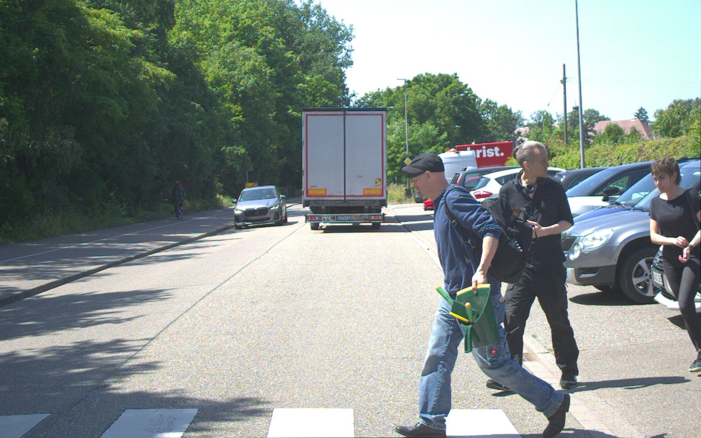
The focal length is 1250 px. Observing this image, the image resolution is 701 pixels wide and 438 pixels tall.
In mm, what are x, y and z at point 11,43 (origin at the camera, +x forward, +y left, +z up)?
(36148, 9732, 4897)

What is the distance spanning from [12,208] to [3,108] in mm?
3252

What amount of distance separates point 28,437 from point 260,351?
3.81 metres

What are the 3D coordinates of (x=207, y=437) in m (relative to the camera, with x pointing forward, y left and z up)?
(7.66, 0.86, -1.36)

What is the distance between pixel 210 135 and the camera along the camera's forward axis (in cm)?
6836

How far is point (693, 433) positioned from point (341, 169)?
97.8ft

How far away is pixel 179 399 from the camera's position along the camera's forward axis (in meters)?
9.06

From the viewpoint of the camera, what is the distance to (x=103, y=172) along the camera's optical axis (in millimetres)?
48893

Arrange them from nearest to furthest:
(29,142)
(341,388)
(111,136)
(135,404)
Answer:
(135,404) < (341,388) < (29,142) < (111,136)

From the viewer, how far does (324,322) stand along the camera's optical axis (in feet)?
45.3

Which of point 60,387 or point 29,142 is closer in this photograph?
point 60,387

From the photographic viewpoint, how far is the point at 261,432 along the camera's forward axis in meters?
7.82

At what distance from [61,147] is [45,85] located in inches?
127

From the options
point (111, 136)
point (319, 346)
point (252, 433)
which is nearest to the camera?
point (252, 433)

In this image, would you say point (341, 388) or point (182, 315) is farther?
point (182, 315)

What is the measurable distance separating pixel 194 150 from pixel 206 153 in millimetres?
2102

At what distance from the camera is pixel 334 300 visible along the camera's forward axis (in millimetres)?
16289

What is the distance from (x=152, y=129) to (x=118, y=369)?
45.8 m

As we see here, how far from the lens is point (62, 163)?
41984 millimetres

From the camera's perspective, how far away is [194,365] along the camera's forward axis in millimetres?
10740

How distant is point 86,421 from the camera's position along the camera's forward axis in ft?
27.2

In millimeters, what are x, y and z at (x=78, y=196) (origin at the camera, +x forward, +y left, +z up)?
(45287, 9750, 666)

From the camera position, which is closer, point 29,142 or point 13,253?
point 13,253
